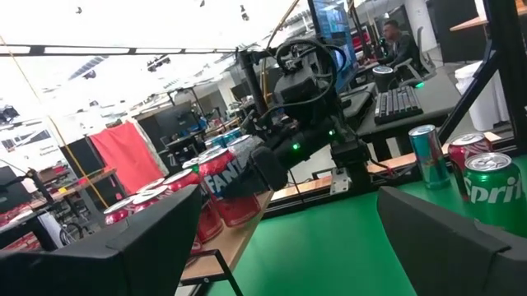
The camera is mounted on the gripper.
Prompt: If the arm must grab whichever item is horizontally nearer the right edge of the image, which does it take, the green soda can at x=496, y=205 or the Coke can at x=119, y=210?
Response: The green soda can.

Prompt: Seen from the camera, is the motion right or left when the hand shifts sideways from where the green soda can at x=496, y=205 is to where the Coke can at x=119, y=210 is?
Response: Left.

